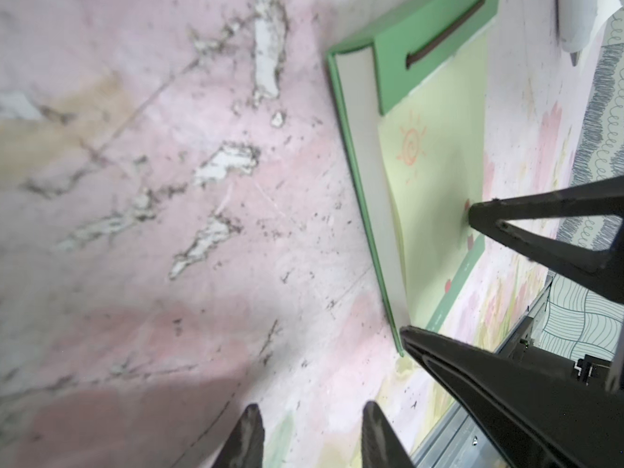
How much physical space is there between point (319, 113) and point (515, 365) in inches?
3.90

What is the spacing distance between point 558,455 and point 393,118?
0.104 metres

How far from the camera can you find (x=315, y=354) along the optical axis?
118 millimetres

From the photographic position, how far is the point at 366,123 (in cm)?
9.6

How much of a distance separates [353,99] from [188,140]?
49 millimetres

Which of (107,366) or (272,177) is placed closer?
(107,366)

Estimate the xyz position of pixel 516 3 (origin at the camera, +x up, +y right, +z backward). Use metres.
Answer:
(0.134, 0.127, -0.200)

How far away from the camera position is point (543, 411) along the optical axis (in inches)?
3.55

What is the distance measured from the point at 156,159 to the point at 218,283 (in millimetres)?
32

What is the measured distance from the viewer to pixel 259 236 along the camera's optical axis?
0.293 ft

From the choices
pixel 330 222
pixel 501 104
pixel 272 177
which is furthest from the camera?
pixel 501 104

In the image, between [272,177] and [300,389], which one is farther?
[300,389]

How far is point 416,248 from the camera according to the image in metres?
0.131

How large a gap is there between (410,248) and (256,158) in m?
0.073

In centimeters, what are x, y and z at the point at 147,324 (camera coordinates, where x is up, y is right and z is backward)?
(-1.9, -3.7, -7.1)

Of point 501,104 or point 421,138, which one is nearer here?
point 421,138

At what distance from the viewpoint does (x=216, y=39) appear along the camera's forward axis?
0.233ft

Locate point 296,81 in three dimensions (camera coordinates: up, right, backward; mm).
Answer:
(40, -4, -89)

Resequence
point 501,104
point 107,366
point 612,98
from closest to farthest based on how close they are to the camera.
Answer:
point 107,366 → point 501,104 → point 612,98

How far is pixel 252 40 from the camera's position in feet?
0.253

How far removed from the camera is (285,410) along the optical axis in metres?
0.112

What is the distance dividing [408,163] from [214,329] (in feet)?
0.271

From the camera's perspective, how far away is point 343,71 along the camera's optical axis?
3.51 inches
